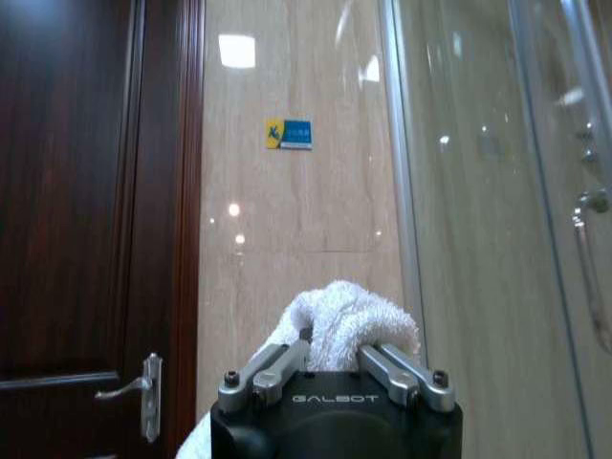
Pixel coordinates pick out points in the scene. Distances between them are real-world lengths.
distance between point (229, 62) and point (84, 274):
521 millimeters
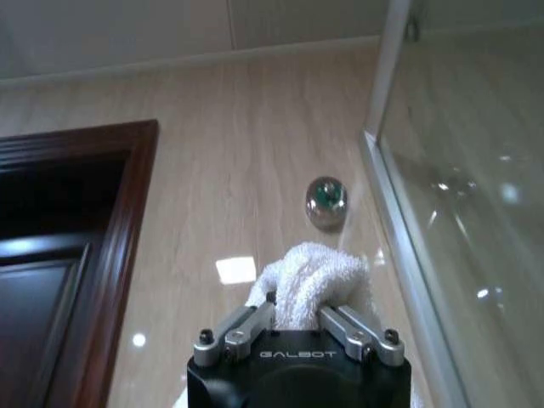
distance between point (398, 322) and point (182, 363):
308 millimeters
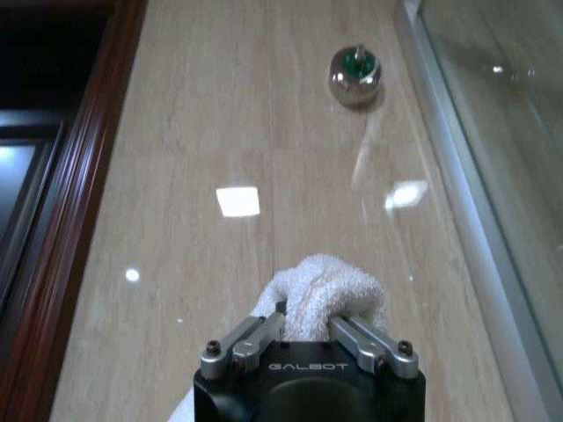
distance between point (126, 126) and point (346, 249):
362 millimeters
